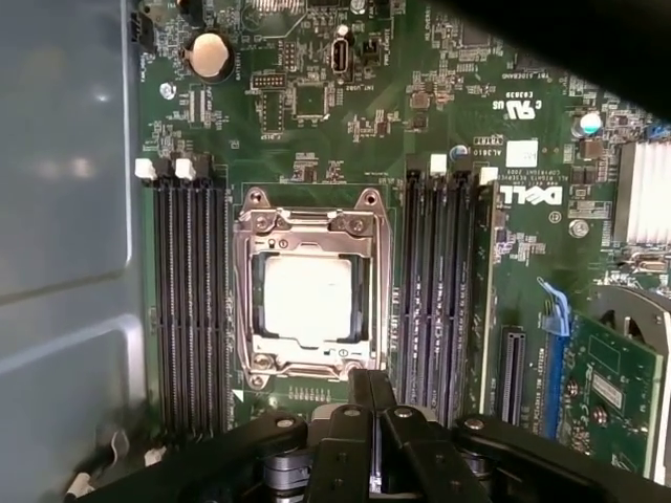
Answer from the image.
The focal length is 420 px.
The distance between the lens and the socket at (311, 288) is 19.5 cm.
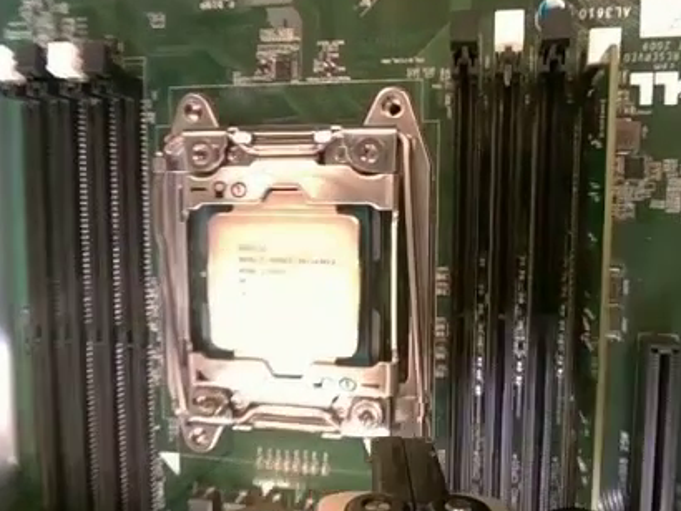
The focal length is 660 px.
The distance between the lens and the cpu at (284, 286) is 17.4 cm.
